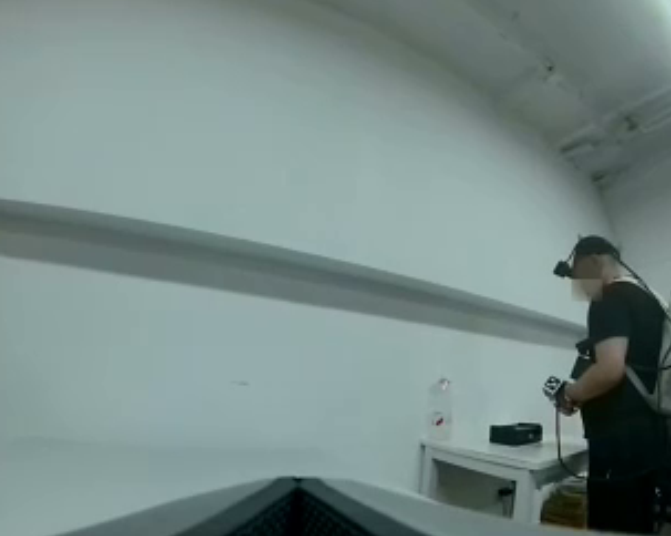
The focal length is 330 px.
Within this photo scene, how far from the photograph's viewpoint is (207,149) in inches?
44.70

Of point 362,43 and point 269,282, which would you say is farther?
point 362,43

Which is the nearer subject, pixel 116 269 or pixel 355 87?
pixel 116 269

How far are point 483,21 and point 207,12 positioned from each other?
5.113 ft

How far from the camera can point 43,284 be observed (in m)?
0.86

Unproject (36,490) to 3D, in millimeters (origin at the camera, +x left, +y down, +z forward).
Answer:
(545, 401, 385)

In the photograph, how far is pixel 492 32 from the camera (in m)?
1.82

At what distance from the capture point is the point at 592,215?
2.71 m

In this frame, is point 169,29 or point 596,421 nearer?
point 596,421

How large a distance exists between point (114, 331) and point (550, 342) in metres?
2.48

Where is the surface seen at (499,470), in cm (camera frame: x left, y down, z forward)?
(-60.4, 70.1, 101.4)

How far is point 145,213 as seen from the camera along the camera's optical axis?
3.181 feet

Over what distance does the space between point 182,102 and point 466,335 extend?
66.00 inches

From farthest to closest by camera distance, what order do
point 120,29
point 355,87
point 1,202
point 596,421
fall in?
point 355,87, point 120,29, point 596,421, point 1,202

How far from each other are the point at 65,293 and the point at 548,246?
262.6cm

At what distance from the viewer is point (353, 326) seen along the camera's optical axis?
4.518ft

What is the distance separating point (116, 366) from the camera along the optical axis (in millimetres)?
918

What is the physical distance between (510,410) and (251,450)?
1.49 metres

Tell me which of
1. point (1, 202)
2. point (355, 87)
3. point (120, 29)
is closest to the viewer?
point (1, 202)

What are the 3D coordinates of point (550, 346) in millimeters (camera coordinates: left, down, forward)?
(-1461, 494, 2050)

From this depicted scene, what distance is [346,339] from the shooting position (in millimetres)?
1346

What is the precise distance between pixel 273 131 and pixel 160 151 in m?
0.45

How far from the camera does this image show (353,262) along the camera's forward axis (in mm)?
1297
